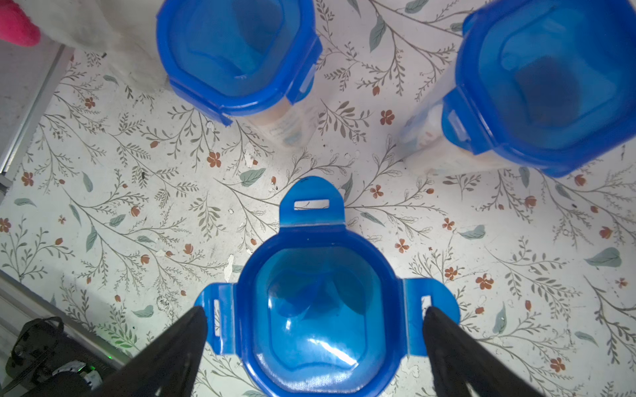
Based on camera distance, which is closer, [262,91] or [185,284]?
[262,91]

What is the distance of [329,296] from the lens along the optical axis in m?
0.11

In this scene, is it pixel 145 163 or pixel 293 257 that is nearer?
pixel 293 257

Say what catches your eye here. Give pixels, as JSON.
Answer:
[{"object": "dog-side cup", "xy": [237, 48]}]

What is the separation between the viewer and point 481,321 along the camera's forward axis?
24.1 cm

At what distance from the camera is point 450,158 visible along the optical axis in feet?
0.52

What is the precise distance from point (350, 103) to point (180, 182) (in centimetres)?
22.5

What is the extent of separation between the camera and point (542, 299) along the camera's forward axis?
9.30 inches

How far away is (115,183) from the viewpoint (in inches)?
11.04

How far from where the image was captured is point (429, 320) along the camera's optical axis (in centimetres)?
9.3

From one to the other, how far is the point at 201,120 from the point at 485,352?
12.22 inches

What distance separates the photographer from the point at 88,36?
18.4 centimetres

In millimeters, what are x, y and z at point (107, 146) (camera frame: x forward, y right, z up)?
(282, -265, 57)

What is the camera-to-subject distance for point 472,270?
0.24 metres

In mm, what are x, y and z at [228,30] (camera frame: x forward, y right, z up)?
(123, -48, 85)

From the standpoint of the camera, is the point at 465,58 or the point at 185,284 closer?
the point at 465,58

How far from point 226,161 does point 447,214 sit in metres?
0.26

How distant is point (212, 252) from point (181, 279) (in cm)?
5.0
